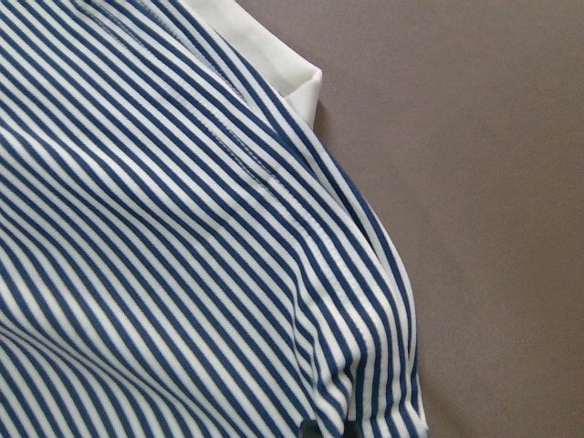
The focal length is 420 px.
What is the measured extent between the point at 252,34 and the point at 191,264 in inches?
4.51

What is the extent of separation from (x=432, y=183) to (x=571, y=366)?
0.319 feet

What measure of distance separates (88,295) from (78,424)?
0.05 m

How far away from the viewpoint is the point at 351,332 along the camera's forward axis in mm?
158

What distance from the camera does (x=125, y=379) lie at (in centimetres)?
17.6

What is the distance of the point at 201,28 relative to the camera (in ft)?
0.66

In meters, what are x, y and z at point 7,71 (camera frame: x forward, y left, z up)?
(0.201, 0.137, 0.070)

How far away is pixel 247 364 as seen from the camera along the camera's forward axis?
170mm

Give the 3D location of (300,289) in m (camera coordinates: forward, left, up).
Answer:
(0.172, -0.003, -0.029)

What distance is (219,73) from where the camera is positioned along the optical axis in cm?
19.8

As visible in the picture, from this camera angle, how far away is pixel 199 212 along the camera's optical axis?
0.595ft

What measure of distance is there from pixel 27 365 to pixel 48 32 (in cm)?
15.6

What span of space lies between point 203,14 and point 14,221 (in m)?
0.13

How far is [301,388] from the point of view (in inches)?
6.66

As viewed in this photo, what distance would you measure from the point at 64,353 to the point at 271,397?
3.53 inches

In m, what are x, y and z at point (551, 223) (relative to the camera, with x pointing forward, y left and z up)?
(0.192, -0.118, -0.002)

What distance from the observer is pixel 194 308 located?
177 millimetres

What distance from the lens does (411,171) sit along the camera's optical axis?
19.8cm
